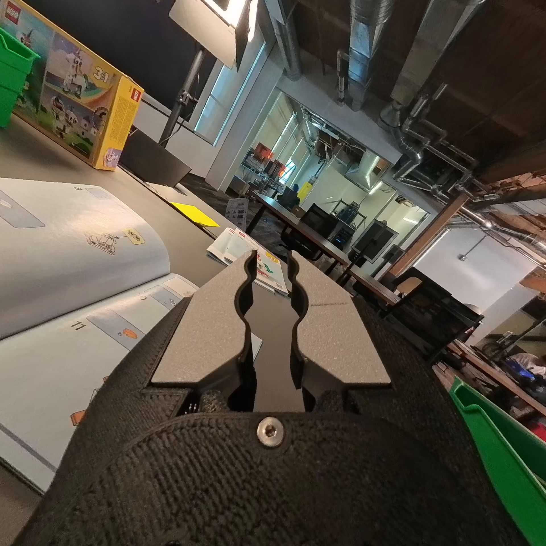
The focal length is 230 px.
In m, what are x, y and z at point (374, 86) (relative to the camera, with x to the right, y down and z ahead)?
(1.732, -3.180, 3.914)

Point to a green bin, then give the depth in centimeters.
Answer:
(12,80), 27.7 centimeters

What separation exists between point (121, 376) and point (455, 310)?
204.0 centimetres

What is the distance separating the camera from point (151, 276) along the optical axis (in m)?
0.23

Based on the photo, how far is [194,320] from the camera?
3.30 inches

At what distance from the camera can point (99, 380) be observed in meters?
0.13

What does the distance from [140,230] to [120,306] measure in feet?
0.29

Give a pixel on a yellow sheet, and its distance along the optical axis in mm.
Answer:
[195, 214], 471 mm

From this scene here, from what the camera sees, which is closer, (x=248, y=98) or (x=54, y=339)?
(x=54, y=339)

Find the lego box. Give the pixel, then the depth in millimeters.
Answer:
(76,88), 331 millimeters

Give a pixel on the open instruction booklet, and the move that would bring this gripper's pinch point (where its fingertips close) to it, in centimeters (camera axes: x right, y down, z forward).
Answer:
(74, 266), offset (-13.8, 0.9, 0.6)

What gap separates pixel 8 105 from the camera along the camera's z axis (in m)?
0.29

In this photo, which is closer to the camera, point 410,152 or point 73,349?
point 73,349

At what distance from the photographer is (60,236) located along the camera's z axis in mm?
165

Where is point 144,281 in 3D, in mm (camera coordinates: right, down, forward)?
(-122, 8, 217)

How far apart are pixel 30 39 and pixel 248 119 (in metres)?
5.29

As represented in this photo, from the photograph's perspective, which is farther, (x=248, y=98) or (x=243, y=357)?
(x=248, y=98)

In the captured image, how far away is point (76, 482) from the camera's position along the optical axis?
0.05m

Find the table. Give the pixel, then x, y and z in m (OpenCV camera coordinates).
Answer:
(189, 230), at (-0.141, -0.072, 0.386)

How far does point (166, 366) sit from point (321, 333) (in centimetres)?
5.0

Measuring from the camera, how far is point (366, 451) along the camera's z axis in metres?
0.05

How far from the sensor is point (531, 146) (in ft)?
9.73
